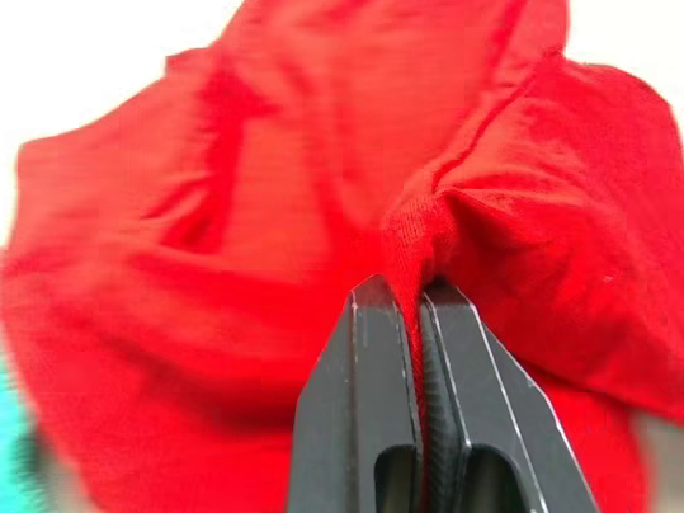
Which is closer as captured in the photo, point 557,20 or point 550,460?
point 550,460

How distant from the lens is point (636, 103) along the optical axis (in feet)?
0.572

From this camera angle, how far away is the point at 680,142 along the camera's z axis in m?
0.164

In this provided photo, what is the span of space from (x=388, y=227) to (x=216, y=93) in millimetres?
163

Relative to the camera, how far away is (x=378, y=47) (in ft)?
0.714

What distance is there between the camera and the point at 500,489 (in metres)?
0.058

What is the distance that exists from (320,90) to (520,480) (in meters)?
0.184

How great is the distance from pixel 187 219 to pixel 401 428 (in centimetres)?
14.8

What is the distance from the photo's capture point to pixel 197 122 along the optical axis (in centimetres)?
21.9

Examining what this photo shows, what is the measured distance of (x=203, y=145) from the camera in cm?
21.2

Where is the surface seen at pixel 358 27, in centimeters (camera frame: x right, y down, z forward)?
(0.8, -10.5, 22.6)

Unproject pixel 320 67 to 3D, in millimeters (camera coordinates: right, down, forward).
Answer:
(-9, -82, 217)

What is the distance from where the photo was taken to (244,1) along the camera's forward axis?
239 millimetres

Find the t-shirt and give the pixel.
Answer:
(319,211)

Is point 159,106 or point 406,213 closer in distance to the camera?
point 406,213

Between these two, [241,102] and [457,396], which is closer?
[457,396]

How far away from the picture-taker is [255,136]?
210mm

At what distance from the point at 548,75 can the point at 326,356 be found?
6.14 inches
